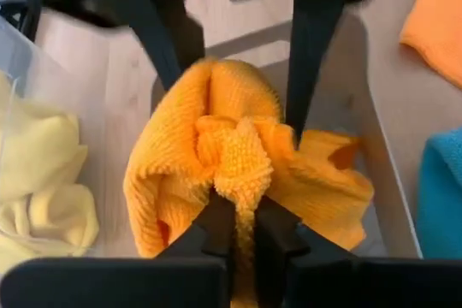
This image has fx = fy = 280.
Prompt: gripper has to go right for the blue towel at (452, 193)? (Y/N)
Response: Y

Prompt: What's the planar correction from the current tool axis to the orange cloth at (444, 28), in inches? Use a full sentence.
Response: Aligning the claw with the orange cloth at (444, 28) in the gripper's frame takes 6.2 in to the right and 2.9 in up.

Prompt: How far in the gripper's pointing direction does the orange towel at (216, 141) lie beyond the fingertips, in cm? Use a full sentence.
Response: In the pointing direction, the distance still to close between the jaws and the orange towel at (216, 141) is 0.8 cm.

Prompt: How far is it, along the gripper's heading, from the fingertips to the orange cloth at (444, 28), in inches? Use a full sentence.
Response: Only counting the approach direction, the orange cloth at (444, 28) is forward of the fingertip plane by 4.9 in.

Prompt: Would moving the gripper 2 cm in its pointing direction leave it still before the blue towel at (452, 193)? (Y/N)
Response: Y

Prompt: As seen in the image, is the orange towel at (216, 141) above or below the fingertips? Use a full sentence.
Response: The orange towel at (216, 141) appears above the fingertips in the image.

